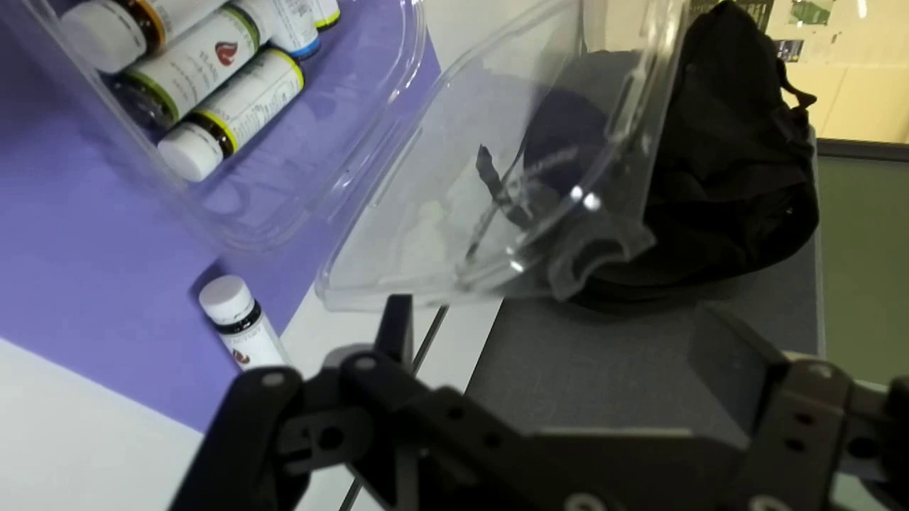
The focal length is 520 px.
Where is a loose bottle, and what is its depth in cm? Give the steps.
Pixel: (244, 323)
Edges: (221, 339), (264, 313)
Apparent span = √((264 - 221)² + (339 - 313)²) = 50 px
Real span ≈ 2.4 cm
Distance from the camera = focal length × real span / apparent span = 520 × 2.4 / 50 = 25.0 cm
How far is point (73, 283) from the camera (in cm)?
20.3
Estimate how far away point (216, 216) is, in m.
0.260
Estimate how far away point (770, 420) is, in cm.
9.2
